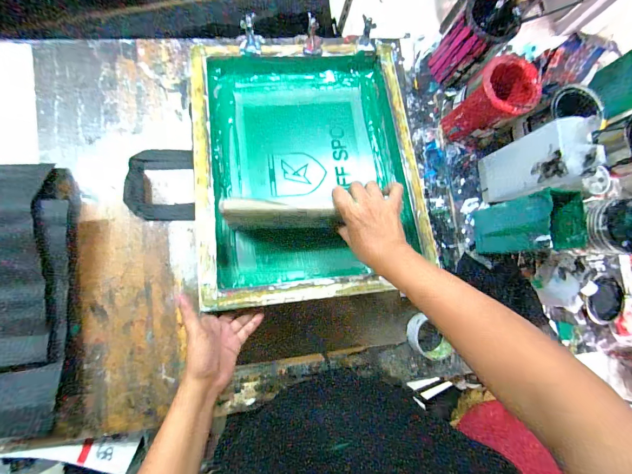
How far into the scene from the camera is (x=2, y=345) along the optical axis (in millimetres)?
561

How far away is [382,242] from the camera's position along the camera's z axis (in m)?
0.417

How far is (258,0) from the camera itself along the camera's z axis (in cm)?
113.4

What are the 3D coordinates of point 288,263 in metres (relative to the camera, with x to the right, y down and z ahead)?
(-0.048, 0.047, 0.535)

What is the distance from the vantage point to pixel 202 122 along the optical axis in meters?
0.540

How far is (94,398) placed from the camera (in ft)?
1.770

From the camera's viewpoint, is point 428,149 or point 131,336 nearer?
point 131,336

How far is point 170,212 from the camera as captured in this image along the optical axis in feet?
1.956

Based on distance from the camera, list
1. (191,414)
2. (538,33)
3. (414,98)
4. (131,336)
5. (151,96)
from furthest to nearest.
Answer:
(538,33)
(414,98)
(151,96)
(131,336)
(191,414)

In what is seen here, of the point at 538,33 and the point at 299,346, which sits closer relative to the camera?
the point at 299,346

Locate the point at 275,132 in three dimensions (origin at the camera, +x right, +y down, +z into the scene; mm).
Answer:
(-81, -208, 605)

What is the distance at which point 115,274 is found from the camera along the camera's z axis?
1.860ft

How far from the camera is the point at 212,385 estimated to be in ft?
1.324

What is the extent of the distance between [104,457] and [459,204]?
2.827ft

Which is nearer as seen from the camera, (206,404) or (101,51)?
(206,404)

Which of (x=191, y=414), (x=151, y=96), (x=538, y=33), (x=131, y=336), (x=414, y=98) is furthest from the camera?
(x=538, y=33)

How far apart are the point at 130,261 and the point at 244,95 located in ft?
1.294

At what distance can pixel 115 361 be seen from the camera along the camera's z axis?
0.550m

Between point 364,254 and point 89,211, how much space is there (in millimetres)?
524

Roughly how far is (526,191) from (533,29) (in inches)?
77.03

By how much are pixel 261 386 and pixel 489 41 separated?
0.806m

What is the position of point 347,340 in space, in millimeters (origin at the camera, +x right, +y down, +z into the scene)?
(63, 207, 610)

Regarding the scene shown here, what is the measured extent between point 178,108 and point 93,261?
0.341 m
